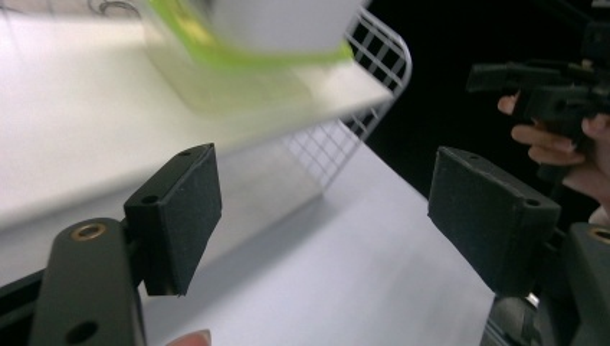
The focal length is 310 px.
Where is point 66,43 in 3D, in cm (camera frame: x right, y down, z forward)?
(-15.8, -8.6, 20.6)

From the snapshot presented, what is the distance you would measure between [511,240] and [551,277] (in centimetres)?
1.1

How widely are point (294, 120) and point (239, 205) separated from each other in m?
0.197

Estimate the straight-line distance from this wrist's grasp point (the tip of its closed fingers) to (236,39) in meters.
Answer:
0.114

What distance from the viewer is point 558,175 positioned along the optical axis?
0.341 metres

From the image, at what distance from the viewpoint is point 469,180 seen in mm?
91

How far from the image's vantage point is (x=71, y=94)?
17.7 cm

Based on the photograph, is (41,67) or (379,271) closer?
(41,67)

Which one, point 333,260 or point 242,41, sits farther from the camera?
point 333,260

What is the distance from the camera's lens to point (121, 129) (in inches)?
6.83

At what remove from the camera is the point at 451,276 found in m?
0.512

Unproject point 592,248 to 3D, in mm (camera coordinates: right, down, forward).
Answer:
(58, 15, 63)

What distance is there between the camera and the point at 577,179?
336 mm

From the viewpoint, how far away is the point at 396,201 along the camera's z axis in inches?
23.15

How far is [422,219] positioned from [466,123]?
0.617 meters

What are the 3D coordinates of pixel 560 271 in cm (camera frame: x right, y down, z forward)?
(5.7, 2.2, 7.0)

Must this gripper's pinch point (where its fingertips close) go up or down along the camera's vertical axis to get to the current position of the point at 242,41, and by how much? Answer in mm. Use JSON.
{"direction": "up", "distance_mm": 78}

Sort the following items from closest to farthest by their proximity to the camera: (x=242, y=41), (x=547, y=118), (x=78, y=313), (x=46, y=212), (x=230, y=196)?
(x=78, y=313), (x=46, y=212), (x=242, y=41), (x=547, y=118), (x=230, y=196)

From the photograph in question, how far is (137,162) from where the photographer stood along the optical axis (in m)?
0.163

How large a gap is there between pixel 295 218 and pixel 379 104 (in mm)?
201

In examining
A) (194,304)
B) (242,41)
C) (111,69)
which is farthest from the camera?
(194,304)

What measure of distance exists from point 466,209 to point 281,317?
1.020 feet

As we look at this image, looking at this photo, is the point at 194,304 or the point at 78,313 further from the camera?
the point at 194,304

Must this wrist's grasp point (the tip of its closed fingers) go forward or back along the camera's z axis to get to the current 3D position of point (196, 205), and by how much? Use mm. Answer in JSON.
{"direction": "back", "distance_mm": 23}

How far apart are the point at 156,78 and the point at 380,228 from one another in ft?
1.346

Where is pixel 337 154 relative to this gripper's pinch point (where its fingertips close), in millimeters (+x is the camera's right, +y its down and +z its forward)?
(52, -37, 487)

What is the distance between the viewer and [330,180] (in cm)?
51.2
